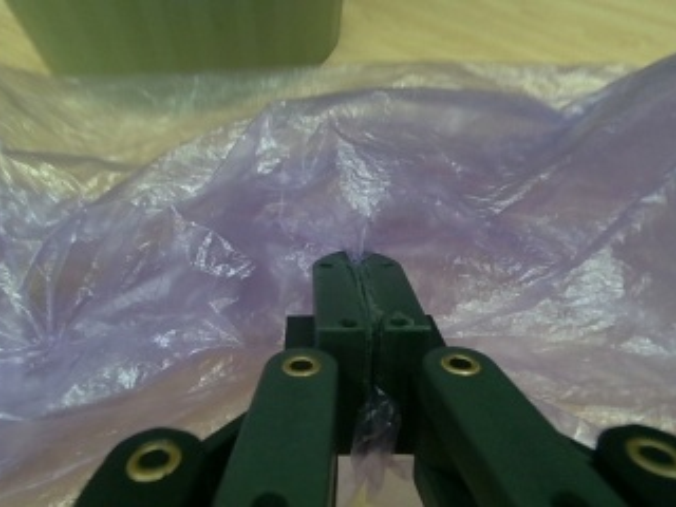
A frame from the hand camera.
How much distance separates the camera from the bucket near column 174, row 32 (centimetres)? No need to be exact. 20 centimetres.
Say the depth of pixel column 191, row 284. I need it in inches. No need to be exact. 6 inches.
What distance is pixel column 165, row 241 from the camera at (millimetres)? 167 millimetres.
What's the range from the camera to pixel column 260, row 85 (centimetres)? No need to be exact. 23 centimetres.
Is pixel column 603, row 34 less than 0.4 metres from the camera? Yes.
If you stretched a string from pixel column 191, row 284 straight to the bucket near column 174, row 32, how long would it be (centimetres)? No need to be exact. 12 centimetres.
